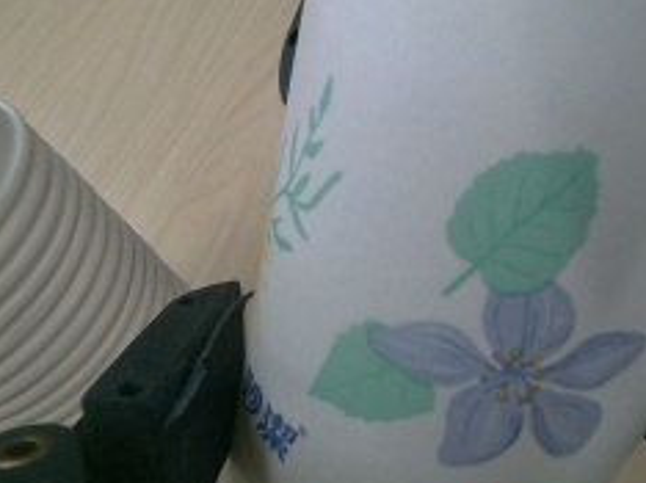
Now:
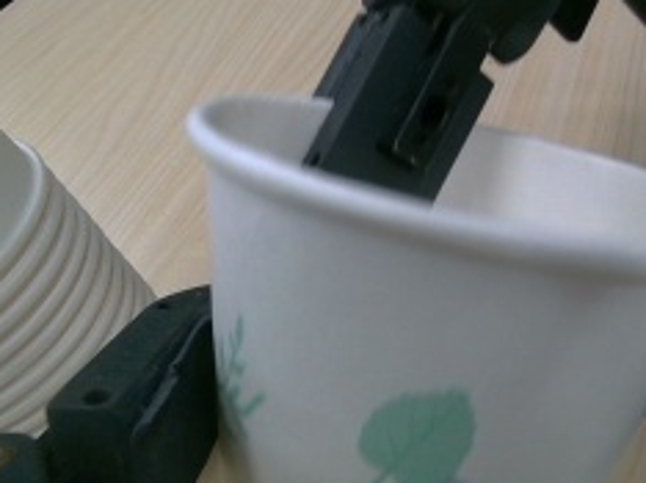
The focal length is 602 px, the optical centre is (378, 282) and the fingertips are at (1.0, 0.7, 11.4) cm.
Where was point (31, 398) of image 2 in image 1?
[34, 367]
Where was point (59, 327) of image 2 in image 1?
[58, 288]
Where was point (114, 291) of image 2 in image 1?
[114, 252]
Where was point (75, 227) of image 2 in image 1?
[65, 183]
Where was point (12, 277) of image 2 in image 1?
[3, 236]
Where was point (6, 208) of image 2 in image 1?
out of view
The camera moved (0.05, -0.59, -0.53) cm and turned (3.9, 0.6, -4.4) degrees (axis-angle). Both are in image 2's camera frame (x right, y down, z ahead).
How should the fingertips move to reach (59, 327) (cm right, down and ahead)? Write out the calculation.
Match in image 1: (58, 288)
Lens distortion: small
Corrected for the turn = (58, 288) rotated by (-3.9, -0.6, 4.4) degrees = (48, 304)
Disparity in y = 304 - 327 = -23 px
Pixels from centre = 304 - 282 = 22 px
Depth = (focal length * move down - pixels from centre * move ahead) / disparity = (602 * (-0.59) - 22 * (-0.53)) / (-23) = (-355.18 - (-11.66)) / (-23) = -343.52 / (-23) = 14.9 cm
Right of the camera = (x - centre x) * depth / focal length = (59 - 378) * 14.9 / 602 = -7.9 cm
Down from the camera = (y - centre y) * depth / focal length = (327 - 282) * 14.9 / 602 = 1.1 cm
Offset = (right, down, depth) - fingertips = (-7.9, 1.1, 14.9) - (1.0, 0.7, 11.4) = (-8.9, 0.4, 3.5) cm
Is that point where the fingertips would close? no
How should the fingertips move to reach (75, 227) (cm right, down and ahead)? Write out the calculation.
Match in image 1: (65, 183)
Lens distortion: small
Corrected for the turn = (65, 183) rotated by (-3.9, -0.6, 4.4) degrees = (67, 200)
Disparity in y = 200 - 227 = -27 px
Pixels from centre = 200 - 282 = -82 px
Depth = (focal length * move down - pixels from centre * move ahead) / disparity = (602 * (-0.59) - (-82) * (-0.53)) / (-27) = (-355.18 - 43.46) / (-27) = -398.64 / (-27) = 14.8 cm
Right of the camera = (x - centre x) * depth / focal length = (75 - 378) * 14.8 / 602 = -7.4 cm
Down from the camera = (y - centre y) * depth / focal length = (227 - 282) * 14.8 / 602 = -1.4 cm
Offset = (right, down, depth) - fingertips = (-7.4, -1.4, 14.8) - (1.0, 0.7, 11.4) = (-8.4, -2.1, 3.4) cm
Is that point where the fingertips would close? no
